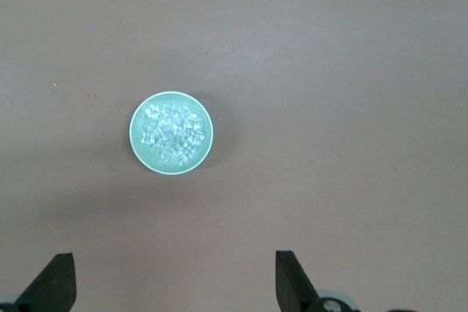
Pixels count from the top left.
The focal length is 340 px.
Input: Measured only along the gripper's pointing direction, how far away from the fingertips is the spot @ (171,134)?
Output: 41.1 cm
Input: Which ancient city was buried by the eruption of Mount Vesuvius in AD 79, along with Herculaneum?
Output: Pompeii
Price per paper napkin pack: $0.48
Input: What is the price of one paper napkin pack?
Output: One paper napkin pack costs $0.48.
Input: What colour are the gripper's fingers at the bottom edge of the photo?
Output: Black
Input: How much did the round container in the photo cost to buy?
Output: The photo can't tell.
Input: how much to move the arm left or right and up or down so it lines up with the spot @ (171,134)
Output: left: 2.9 cm, then up: 1.2 cm
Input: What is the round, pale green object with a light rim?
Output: A bowl or cup
